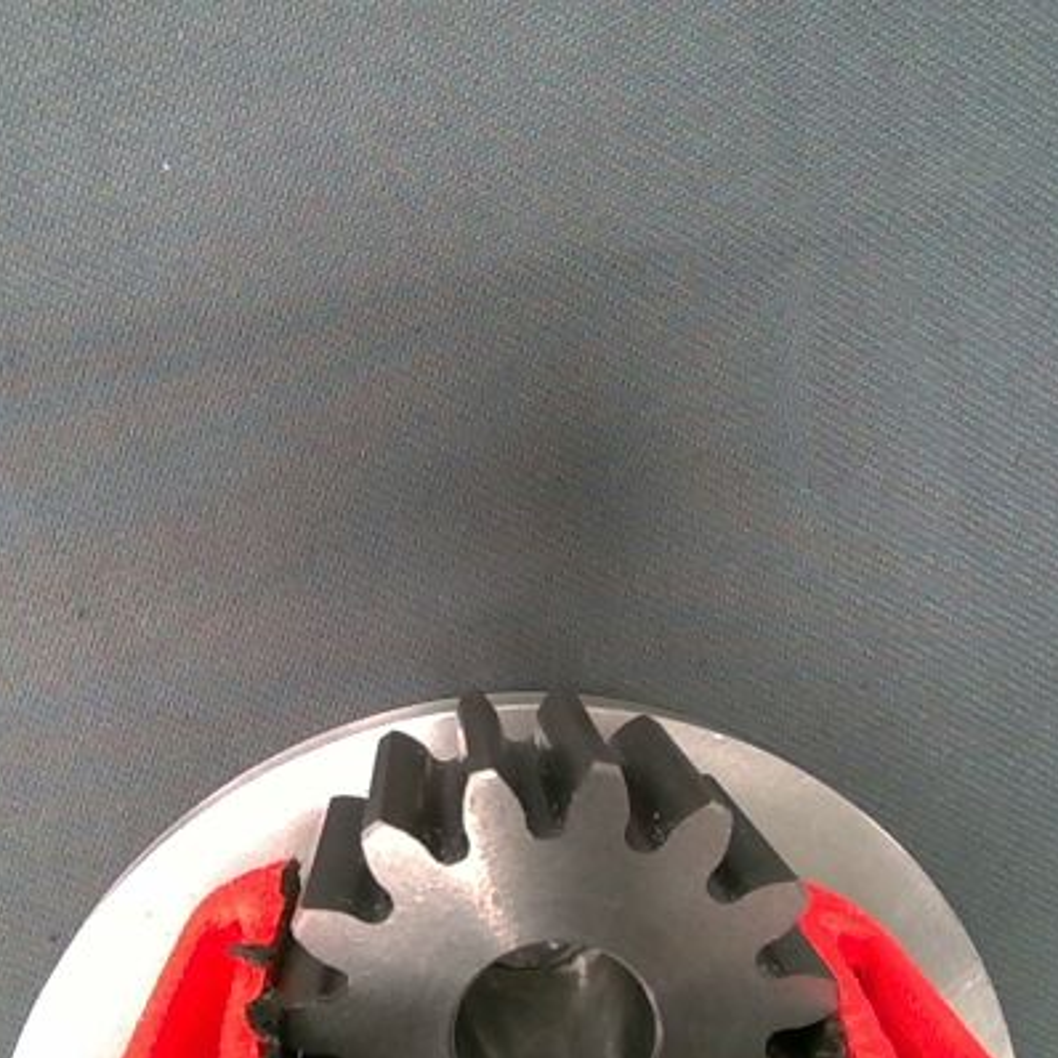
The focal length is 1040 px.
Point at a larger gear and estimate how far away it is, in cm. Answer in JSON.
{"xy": [551, 915], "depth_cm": 7.5}
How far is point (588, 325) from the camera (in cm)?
13.0
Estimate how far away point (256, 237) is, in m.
0.12
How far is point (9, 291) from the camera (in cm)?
12.4
